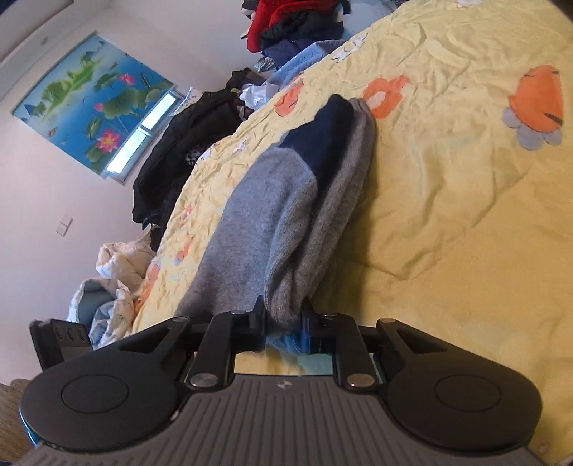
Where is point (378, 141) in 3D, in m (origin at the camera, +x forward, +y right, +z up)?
(0.233, 0.091, 0.094)

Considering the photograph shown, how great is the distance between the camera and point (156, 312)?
1.629 feet

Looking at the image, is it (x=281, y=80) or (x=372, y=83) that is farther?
(x=281, y=80)

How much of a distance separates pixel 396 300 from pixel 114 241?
7.724 ft

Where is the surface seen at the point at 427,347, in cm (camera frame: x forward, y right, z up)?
(6.9, 4.4, -3.3)

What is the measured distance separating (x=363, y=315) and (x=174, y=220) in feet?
2.45

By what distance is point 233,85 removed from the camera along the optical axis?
2395mm

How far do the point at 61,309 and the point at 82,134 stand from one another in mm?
1535

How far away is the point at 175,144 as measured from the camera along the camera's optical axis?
944 millimetres

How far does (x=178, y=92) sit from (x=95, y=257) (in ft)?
6.00

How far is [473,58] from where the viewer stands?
169mm

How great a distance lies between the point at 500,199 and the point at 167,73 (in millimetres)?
3084

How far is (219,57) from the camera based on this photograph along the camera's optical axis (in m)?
2.38

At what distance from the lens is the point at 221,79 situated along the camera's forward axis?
264.2 centimetres

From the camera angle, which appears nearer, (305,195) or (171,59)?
(305,195)

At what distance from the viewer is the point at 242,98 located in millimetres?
879

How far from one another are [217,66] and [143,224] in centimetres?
238.5

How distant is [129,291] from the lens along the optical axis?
80.5cm

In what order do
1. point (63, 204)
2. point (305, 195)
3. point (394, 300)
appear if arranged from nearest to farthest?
point (394, 300) → point (305, 195) → point (63, 204)

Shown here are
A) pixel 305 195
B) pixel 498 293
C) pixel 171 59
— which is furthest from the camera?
pixel 171 59

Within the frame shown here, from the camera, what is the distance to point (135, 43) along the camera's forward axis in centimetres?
199.7

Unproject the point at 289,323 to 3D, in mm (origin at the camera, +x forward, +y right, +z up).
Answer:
(119, 3, -38)

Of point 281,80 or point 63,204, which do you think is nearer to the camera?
point 281,80
